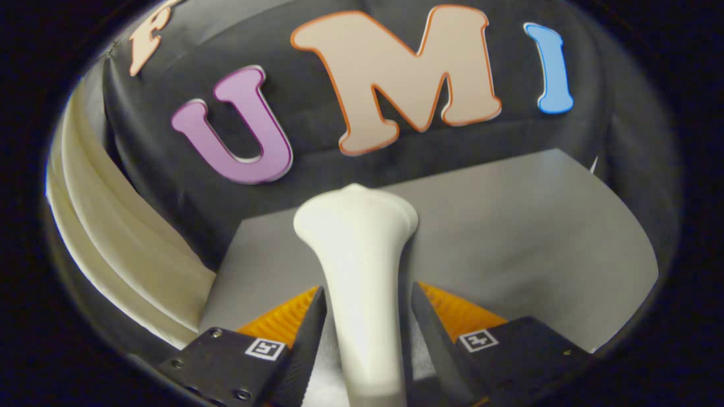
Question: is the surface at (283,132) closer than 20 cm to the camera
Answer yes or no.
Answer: no

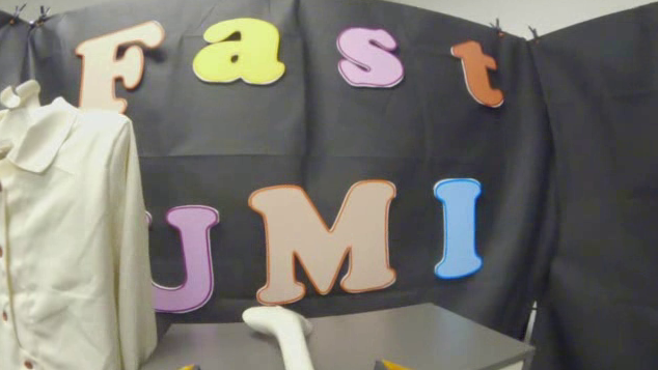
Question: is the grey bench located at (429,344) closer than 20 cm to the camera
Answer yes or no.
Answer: no

